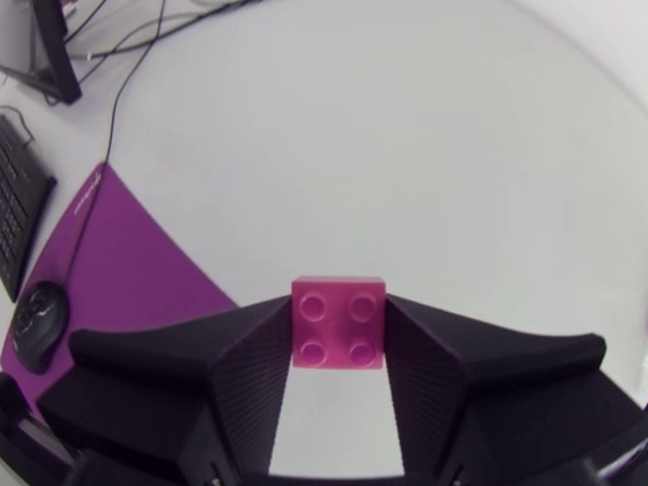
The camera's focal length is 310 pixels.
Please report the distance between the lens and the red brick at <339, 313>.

3.9 in

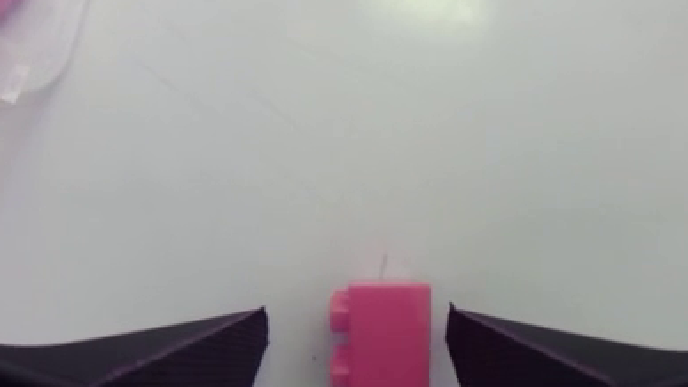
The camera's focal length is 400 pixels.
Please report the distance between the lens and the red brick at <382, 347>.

3.5 in

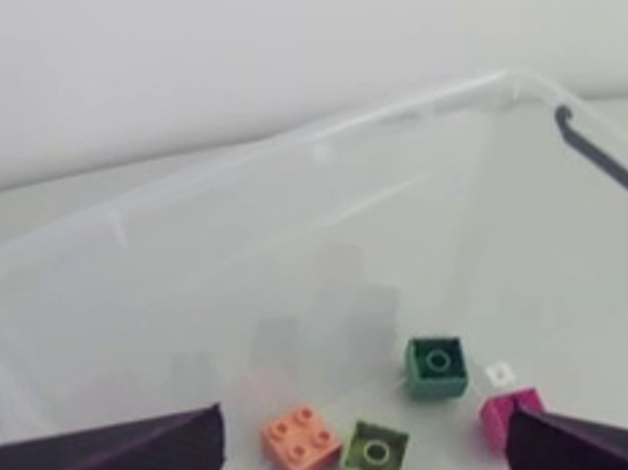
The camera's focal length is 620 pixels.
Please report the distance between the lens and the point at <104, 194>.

18.2 in

